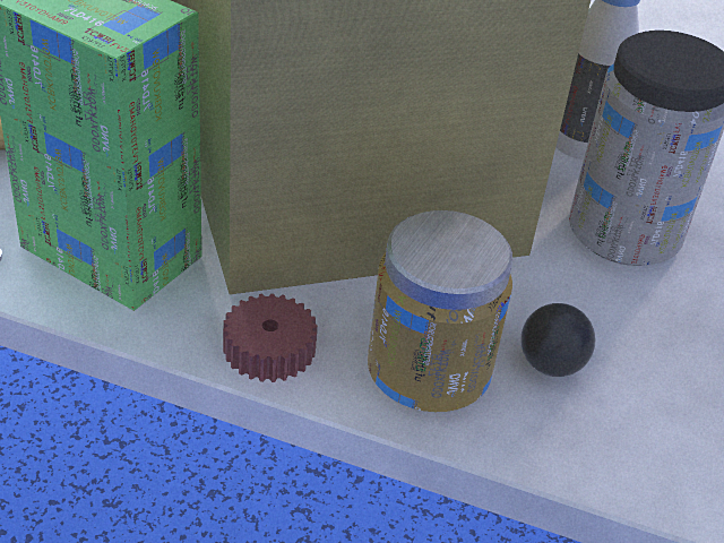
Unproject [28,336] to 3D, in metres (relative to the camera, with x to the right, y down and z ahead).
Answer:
(-0.197, 0.038, 0.671)

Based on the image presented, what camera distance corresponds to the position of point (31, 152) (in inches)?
25.50

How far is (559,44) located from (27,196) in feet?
1.06

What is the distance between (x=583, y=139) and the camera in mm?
822

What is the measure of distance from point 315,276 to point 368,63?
6.00 inches

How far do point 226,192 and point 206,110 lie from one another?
0.07 m

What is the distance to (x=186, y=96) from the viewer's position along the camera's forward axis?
627 mm

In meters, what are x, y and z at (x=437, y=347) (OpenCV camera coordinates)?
(0.040, 0.040, 0.596)

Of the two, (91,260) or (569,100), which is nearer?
(91,260)

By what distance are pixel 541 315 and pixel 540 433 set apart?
0.221ft

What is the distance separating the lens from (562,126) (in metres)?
0.83

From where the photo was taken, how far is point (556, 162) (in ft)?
2.71

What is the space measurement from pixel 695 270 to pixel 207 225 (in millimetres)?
322

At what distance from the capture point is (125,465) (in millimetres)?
1456

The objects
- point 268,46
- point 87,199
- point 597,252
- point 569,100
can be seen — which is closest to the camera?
point 268,46

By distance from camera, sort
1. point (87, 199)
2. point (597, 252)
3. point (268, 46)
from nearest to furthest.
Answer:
point (268, 46) < point (87, 199) < point (597, 252)

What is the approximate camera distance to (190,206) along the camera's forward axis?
0.68 m

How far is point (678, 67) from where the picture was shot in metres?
0.67

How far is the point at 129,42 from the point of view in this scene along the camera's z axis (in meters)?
0.57

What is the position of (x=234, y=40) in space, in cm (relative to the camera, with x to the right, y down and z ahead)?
(-6.5, -11.8, 57.8)

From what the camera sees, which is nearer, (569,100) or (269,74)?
(269,74)

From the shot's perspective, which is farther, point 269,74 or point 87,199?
point 87,199

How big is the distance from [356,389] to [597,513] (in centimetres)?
14.9
